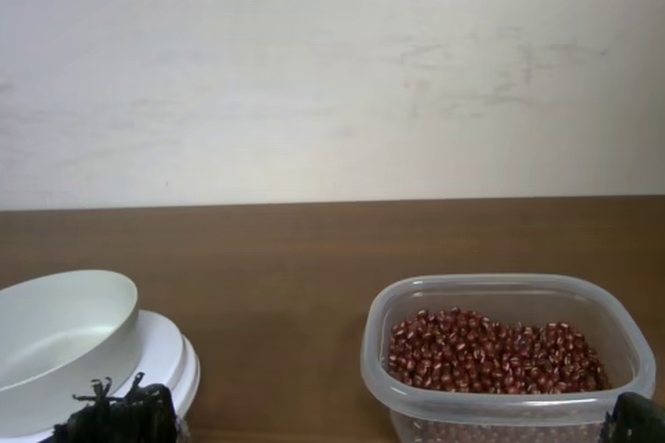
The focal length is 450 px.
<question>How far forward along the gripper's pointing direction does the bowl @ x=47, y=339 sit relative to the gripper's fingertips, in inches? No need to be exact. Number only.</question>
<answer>7</answer>
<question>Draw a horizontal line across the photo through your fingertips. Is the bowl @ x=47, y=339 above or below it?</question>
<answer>above</answer>
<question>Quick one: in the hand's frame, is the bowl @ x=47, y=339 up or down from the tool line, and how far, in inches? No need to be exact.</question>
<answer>down by 5</answer>
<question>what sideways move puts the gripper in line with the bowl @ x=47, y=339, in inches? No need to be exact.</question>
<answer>left by 10</answer>
